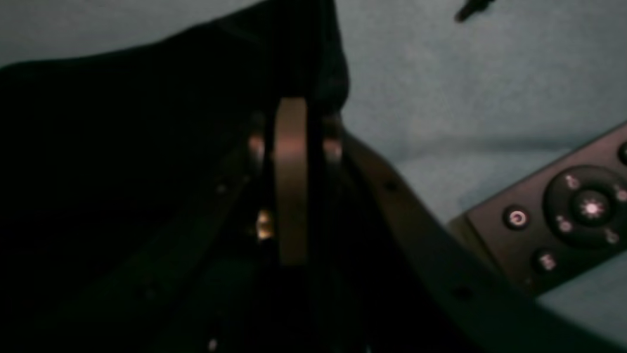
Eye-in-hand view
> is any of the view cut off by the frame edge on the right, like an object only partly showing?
Yes, an object runs out of the frame on the right.
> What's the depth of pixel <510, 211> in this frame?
5.9 inches.
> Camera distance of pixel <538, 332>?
2.1 inches.
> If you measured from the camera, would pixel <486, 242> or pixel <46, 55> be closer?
Pixel <486, 242>.
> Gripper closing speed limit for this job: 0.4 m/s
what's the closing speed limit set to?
0.4 m/s
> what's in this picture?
A dark, blurry gripper fills much of the view over a grey-blue surface, with part of a remote control at the right edge.
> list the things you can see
A dark gripper, a remote control, a small black object at the top and a grey-blue surface.
